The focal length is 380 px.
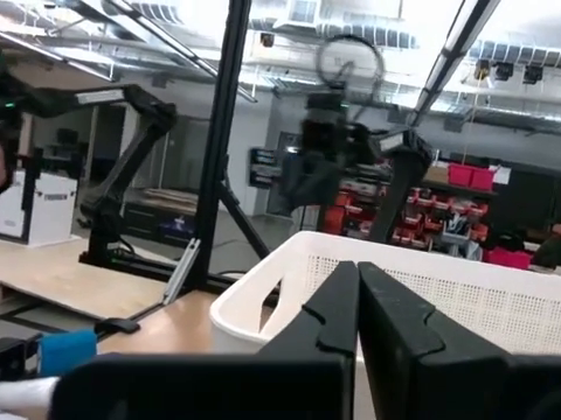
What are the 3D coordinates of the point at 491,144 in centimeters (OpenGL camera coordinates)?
(235.7, 73.8, -399.4)

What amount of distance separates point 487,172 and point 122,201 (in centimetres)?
191.4

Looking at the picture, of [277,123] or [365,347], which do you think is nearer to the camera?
[365,347]

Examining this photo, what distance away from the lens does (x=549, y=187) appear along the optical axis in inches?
128.65

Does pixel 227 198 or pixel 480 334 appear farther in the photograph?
pixel 227 198

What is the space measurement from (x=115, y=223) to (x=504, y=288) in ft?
2.614

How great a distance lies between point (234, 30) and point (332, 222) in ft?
6.380

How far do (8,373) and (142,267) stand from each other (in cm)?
46.2

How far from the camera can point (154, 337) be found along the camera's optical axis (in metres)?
0.601

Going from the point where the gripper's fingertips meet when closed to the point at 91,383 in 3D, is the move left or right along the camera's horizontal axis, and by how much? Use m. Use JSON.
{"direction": "left", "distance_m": 0.039}

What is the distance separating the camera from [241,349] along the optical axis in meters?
0.146

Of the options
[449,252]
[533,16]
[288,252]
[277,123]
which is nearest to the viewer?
[288,252]

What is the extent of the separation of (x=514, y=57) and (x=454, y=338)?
12.769 ft

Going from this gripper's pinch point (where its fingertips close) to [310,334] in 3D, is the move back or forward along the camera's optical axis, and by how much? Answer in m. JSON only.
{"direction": "back", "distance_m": 0.044}

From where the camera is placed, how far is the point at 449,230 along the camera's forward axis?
209.4 cm

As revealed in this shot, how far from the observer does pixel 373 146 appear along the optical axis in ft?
1.970

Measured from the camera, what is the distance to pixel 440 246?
211.4 cm

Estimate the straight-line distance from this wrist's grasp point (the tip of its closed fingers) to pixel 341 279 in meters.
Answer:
0.020

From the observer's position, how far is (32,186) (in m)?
3.126

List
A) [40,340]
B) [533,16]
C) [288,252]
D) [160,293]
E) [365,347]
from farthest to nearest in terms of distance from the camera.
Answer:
[533,16]
[160,293]
[40,340]
[288,252]
[365,347]

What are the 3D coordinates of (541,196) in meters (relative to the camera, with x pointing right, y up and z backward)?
(2.433, 0.125, -3.277)

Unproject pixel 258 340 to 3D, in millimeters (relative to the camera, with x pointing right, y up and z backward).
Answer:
(-8, -48, -141)

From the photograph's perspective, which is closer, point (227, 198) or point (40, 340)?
point (40, 340)

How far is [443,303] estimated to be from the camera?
0.391m

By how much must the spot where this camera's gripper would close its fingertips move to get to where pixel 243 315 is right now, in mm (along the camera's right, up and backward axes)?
(-40, -37, -95)

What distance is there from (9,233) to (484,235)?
3491 millimetres

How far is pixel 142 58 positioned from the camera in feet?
15.402
